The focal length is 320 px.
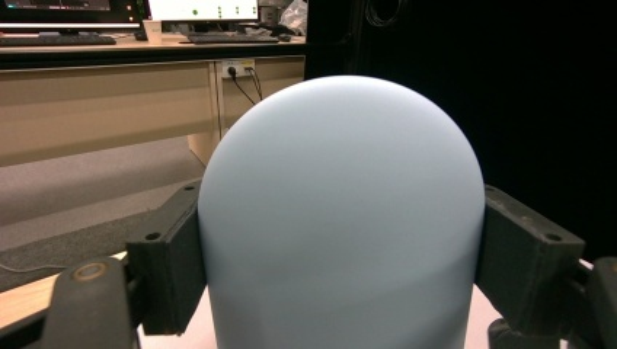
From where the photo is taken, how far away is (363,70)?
4.470ft

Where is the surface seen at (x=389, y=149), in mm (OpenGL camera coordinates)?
(19, 6, -74)

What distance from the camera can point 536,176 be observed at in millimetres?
956

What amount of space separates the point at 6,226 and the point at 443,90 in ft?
6.532

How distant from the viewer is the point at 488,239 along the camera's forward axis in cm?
8.4

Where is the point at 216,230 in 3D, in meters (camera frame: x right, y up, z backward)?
(-0.023, -0.014, -0.080)

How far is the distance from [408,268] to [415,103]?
40 millimetres

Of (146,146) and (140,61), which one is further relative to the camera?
(146,146)

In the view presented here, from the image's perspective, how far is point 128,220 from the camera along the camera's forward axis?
5.024ft

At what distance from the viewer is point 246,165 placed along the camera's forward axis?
76mm

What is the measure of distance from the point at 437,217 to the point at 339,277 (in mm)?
27

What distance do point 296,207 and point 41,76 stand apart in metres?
1.584

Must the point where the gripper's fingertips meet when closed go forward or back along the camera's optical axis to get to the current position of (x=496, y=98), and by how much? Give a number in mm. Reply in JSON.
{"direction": "forward", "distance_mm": 906}

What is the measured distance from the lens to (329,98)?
0.077m

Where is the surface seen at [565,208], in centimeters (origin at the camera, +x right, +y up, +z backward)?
(74.3, -9.7, -90.6)

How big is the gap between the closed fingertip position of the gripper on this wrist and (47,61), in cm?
99.3

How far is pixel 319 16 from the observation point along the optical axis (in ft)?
4.306

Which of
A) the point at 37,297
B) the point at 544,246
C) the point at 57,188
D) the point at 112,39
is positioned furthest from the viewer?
the point at 57,188

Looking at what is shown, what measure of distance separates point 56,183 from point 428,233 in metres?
2.247

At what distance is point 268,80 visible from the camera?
5.684 feet

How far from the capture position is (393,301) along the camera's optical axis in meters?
0.075

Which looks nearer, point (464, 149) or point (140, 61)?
point (464, 149)

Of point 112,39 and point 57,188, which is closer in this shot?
point 112,39

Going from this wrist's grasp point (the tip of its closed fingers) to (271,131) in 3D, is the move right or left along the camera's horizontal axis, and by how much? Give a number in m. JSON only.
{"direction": "left", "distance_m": 0.018}

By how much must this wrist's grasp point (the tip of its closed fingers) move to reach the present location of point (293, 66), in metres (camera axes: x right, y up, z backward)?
(-0.096, 0.623, -1.668)

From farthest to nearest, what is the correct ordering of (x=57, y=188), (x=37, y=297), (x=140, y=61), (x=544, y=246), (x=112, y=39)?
(x=57, y=188), (x=112, y=39), (x=140, y=61), (x=37, y=297), (x=544, y=246)

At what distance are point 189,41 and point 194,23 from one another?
9.60 inches
